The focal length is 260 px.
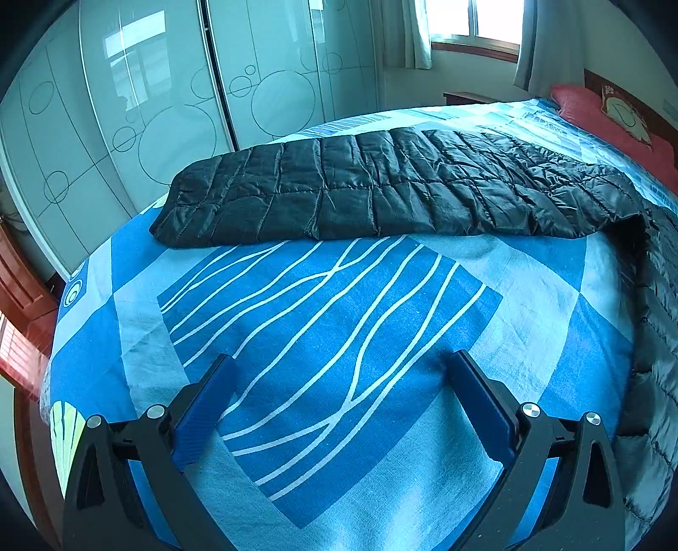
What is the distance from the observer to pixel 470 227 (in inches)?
5.87

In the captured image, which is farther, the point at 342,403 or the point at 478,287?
the point at 478,287

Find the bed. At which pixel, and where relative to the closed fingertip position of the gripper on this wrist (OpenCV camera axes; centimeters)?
(339, 339), offset (-0.2, -1.0, -1.7)

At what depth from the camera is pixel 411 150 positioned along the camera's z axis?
0.211 metres

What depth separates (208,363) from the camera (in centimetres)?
10.9

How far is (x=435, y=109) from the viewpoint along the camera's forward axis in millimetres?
408

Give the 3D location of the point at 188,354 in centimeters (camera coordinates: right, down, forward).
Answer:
(-8.0, 3.6, 11.3)

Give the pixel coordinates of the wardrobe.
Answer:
(148,106)

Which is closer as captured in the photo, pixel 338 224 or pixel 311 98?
pixel 338 224

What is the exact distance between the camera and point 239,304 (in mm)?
131

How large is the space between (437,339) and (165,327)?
0.148 metres

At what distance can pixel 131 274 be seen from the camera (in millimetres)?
164

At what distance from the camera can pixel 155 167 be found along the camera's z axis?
116.0cm

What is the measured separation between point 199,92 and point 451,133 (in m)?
1.606

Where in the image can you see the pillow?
(596, 111)

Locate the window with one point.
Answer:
[474,18]

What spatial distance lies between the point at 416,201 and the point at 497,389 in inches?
5.14

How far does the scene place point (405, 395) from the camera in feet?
0.307

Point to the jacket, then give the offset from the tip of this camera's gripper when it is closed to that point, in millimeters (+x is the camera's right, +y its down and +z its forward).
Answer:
(381,186), offset (29, -107, 50)

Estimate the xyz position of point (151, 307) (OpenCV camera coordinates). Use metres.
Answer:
(-0.128, 0.016, 0.137)

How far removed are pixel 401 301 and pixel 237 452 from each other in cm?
10.1

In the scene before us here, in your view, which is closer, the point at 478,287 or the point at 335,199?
the point at 478,287
